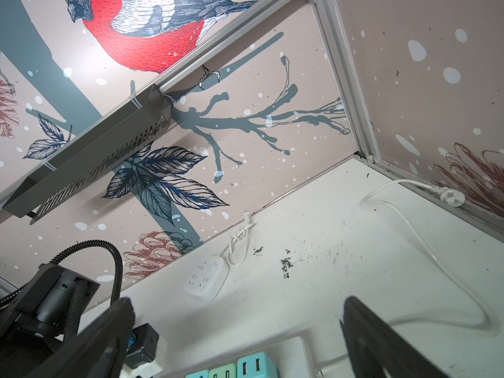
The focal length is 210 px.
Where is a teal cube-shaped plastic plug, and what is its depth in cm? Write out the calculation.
Position in the image: (256, 363)
Edges: (237, 365), (275, 365)
Size in pixels = 275 - 237 = 38 px
Physical size ≈ 4.8 cm
Depth = focal length · physical size / size in pixels = 210 · 4.8 / 38 = 26.5 cm
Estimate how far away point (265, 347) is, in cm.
34.1
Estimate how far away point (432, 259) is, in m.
0.310
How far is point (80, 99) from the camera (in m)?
0.536
